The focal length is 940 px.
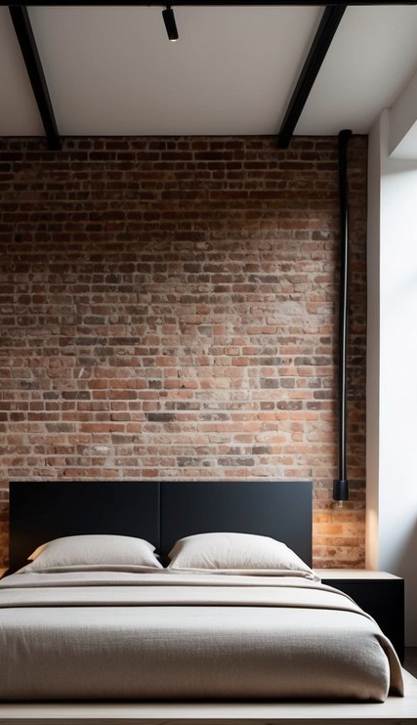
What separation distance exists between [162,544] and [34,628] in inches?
104

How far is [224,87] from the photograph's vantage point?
5632 millimetres

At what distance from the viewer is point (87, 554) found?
5242mm

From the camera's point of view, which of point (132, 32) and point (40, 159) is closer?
point (132, 32)

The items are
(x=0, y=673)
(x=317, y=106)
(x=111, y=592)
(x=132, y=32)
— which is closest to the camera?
(x=0, y=673)

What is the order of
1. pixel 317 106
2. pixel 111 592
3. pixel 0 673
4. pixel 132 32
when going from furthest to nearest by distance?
pixel 317 106, pixel 132 32, pixel 111 592, pixel 0 673

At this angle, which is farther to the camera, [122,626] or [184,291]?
[184,291]

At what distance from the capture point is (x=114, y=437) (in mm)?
6178

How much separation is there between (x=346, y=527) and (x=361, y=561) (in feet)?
0.82

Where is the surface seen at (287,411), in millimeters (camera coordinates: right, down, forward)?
(523, 330, 6239)

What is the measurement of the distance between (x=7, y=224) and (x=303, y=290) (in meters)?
2.02

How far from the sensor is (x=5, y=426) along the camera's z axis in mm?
6161

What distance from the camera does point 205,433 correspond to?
619cm

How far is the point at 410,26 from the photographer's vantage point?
4.93 metres

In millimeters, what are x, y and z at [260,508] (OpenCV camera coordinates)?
(330, 934, 5959)

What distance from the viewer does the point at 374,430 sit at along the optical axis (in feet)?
19.9

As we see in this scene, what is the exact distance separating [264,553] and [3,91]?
308 centimetres

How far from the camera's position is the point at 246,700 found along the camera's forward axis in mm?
3329

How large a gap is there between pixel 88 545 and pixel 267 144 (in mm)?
2942

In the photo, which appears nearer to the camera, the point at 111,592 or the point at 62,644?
the point at 62,644

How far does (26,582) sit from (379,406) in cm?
265

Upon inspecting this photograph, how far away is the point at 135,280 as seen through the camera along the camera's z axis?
20.6 ft

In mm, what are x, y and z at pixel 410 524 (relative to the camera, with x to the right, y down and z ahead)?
(1270, 1019, 5903)
